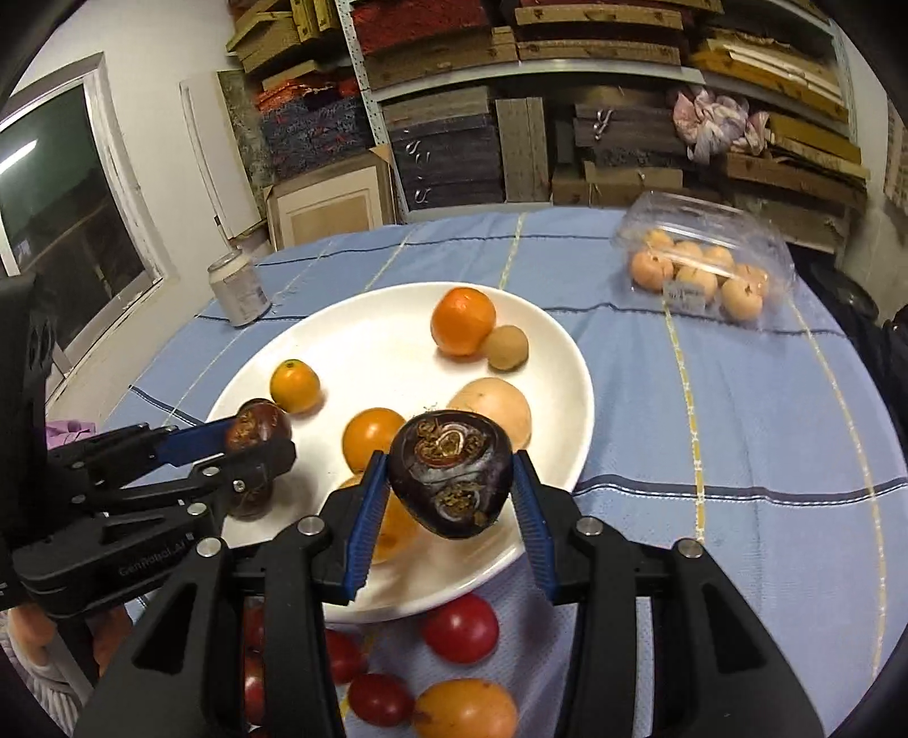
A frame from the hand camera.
Measured across, the orange fruit located at [461, 324] comes to 39mm.
distance from the white oval plate located at [370, 347] to the orange fruit located at [461, 324] is roughly 93mm
